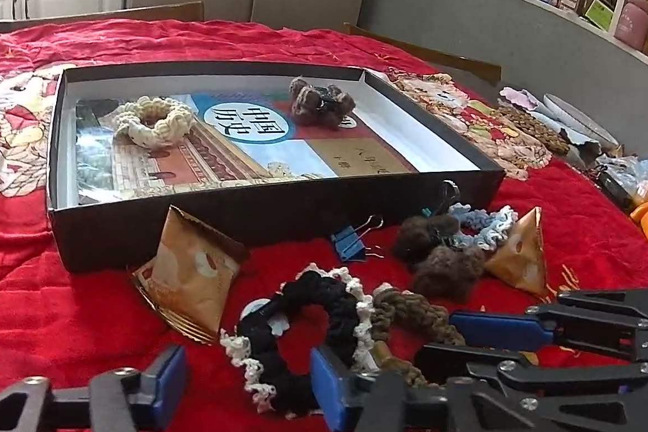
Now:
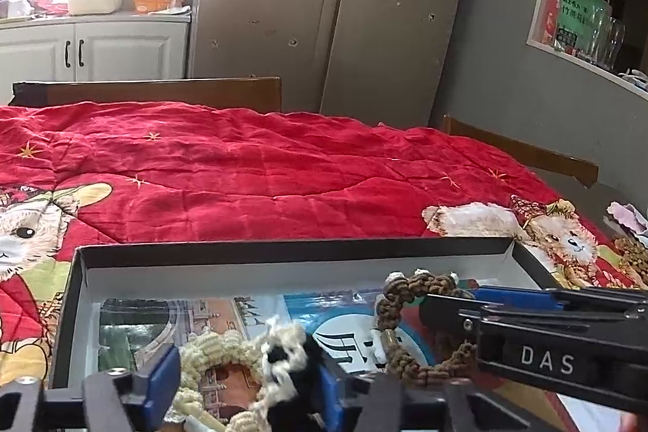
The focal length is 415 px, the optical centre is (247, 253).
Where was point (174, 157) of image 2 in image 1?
[119, 47]
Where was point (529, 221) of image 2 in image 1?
[401, 80]
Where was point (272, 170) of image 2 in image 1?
[190, 50]
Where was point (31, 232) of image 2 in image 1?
[23, 88]
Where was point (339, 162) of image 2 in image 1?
[242, 46]
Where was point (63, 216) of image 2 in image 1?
[44, 80]
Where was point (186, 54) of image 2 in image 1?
[124, 0]
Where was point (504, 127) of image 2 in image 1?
[420, 45]
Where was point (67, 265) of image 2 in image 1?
[53, 95]
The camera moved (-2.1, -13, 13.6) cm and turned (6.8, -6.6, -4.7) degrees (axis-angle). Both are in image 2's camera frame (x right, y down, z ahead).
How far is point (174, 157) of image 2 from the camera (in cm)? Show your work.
Match in image 1: (119, 47)
Lens distortion: too large to triangulate
Estimated depth: about 38.8 cm
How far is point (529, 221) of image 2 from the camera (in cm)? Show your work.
Match in image 1: (401, 80)
Lens distortion: too large to triangulate
Estimated depth: about 39.9 cm
